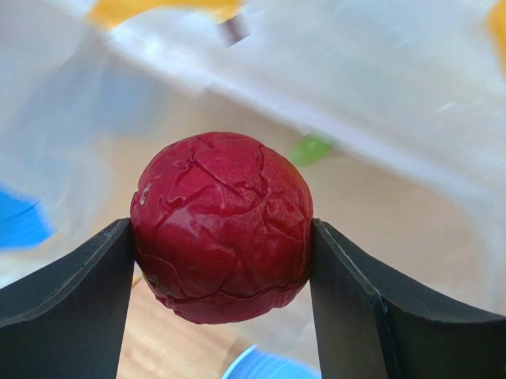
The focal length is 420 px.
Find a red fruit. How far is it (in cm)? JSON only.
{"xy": [222, 211], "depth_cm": 12.1}
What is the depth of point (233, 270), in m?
0.121
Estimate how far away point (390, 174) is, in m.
0.307
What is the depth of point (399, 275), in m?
0.096
